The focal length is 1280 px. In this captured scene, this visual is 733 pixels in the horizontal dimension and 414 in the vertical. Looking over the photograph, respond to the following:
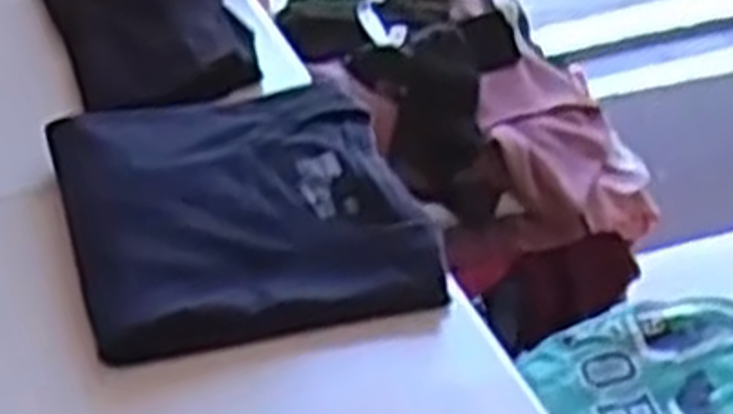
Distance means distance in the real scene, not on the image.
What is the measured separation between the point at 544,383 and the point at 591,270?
34.5 centimetres

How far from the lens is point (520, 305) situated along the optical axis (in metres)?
1.348

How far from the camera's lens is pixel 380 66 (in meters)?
1.308

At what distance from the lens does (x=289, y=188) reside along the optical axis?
847 mm

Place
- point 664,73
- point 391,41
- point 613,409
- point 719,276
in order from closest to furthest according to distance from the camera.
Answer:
point 613,409 → point 391,41 → point 719,276 → point 664,73

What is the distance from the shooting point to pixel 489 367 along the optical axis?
77.7 cm

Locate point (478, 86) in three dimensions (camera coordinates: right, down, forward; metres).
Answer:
(0.116, -0.125, 1.332)

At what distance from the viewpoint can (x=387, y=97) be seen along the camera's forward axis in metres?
1.296

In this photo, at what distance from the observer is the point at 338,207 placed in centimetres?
84.5

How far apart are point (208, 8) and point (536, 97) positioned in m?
0.443

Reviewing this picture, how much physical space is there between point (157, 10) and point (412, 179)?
1.205 ft

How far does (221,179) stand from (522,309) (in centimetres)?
58.1

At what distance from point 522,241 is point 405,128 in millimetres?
169

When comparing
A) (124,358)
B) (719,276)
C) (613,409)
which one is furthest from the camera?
(719,276)

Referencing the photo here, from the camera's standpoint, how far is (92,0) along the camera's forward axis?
3.385 feet

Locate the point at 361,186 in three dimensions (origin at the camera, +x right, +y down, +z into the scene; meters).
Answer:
(-0.003, -0.013, 0.857)

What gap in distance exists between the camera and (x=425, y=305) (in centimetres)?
80.2

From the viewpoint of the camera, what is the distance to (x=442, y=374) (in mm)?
785

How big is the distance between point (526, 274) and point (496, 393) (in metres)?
0.576

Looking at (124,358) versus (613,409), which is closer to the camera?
(124,358)

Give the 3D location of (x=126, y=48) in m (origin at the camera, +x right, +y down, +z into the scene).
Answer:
(-0.185, -0.122, 1.000)

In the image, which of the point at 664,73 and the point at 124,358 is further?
the point at 664,73

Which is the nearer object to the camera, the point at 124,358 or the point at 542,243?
the point at 124,358
